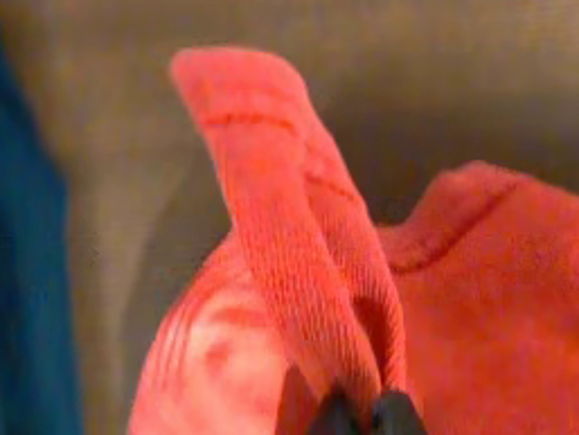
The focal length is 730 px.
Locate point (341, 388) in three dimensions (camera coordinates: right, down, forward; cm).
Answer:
(0.7, 2.1, 9.3)

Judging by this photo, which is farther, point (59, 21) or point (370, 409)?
point (59, 21)

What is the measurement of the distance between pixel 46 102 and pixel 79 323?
7.8cm

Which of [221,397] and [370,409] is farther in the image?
[221,397]

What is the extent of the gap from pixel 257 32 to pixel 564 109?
0.109 m

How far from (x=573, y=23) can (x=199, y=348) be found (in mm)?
166

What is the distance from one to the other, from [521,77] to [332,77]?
0.065 metres

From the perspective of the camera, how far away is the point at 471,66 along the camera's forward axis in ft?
0.802

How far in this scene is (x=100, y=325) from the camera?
0.267 metres

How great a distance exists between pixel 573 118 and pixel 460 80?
41 mm

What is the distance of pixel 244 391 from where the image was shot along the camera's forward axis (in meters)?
0.247

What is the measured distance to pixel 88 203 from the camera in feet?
0.867

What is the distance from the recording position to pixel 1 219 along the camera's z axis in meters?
0.251

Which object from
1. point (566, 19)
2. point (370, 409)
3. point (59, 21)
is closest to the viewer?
point (370, 409)

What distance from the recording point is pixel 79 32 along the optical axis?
26.1cm

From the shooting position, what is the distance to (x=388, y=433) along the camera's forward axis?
3.13 inches

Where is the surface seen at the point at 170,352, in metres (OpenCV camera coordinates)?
(-0.038, 0.043, 0.246)

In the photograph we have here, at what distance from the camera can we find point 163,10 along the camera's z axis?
10.10 inches

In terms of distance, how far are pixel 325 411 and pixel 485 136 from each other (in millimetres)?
178

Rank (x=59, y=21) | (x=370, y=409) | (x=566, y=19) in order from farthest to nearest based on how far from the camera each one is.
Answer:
(x=59, y=21) → (x=566, y=19) → (x=370, y=409)

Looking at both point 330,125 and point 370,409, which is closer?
point 370,409

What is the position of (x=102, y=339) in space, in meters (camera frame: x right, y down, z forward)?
(-0.064, 0.042, 0.267)

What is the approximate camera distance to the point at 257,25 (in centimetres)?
25.3
